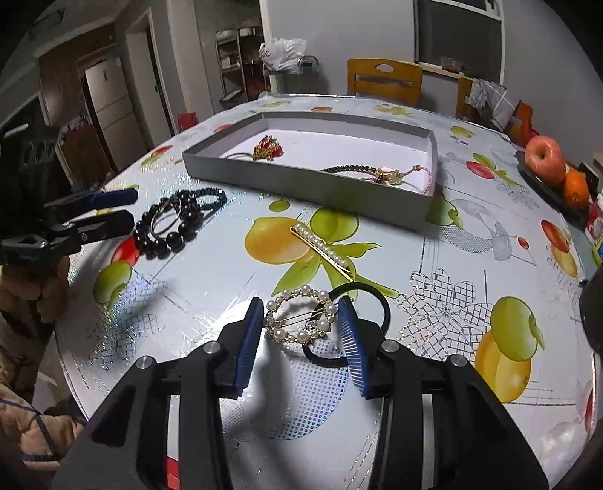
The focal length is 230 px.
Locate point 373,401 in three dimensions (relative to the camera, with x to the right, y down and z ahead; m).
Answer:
(0.039, 0.080, 0.097)

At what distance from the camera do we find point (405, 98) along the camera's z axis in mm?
908

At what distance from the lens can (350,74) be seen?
0.997m

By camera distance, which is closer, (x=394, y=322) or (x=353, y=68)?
(x=394, y=322)

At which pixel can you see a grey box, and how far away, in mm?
(301,177), 198 mm

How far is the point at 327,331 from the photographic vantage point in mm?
125

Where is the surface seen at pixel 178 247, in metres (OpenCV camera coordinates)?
(-0.109, 0.000, 0.191)

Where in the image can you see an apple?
(544,155)

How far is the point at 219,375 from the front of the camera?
0.067 metres

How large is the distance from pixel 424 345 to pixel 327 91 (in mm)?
1528

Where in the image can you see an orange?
(574, 189)

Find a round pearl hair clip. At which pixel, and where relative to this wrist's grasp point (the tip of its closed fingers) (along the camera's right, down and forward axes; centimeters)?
(301, 320), offset (0.1, 0.7, 0.4)

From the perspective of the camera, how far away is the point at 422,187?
0.716 ft

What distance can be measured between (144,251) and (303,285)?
0.154m

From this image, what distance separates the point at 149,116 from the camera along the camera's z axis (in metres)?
2.376

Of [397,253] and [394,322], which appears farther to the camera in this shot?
[397,253]

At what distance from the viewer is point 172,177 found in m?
0.298

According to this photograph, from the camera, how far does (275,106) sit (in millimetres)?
545

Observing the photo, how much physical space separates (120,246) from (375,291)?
256 mm

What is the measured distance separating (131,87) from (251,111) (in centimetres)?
322.7

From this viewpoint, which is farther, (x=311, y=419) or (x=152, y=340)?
(x=152, y=340)

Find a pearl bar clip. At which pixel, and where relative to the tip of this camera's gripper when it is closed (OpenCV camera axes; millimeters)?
[322,245], offset (17, -38, 45)

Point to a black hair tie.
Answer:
(373, 305)
